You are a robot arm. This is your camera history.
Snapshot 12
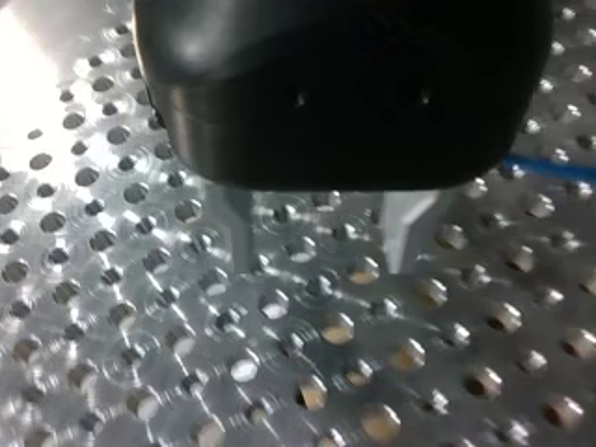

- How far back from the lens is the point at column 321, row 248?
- 0.173 m
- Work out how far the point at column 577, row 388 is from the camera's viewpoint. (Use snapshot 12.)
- 0.147 m
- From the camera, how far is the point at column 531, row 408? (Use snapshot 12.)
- 0.145 m
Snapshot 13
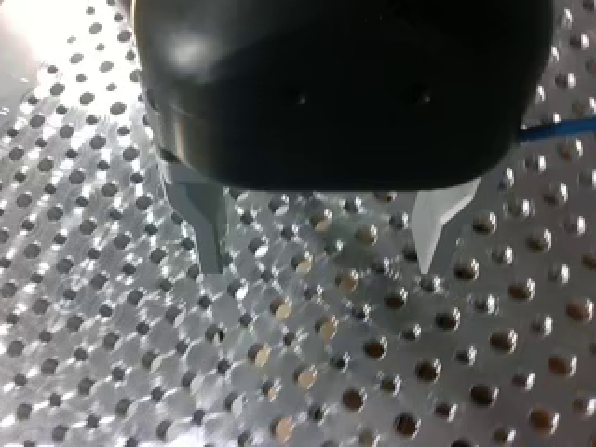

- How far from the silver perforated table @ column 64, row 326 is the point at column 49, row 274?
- 0.027 m
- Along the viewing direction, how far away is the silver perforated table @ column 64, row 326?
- 0.240 m
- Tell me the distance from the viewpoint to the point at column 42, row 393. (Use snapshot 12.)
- 0.155 m
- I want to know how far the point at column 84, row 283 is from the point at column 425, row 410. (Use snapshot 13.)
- 0.152 m
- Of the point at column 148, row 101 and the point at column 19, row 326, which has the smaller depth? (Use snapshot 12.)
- The point at column 19, row 326
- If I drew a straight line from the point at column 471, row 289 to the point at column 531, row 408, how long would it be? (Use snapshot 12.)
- 0.035 m
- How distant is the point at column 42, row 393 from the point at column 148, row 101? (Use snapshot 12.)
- 0.110 m
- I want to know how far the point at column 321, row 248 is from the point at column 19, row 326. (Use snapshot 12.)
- 0.094 m
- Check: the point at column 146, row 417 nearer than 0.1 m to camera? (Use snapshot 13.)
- No
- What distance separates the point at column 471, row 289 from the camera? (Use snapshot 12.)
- 0.163 m
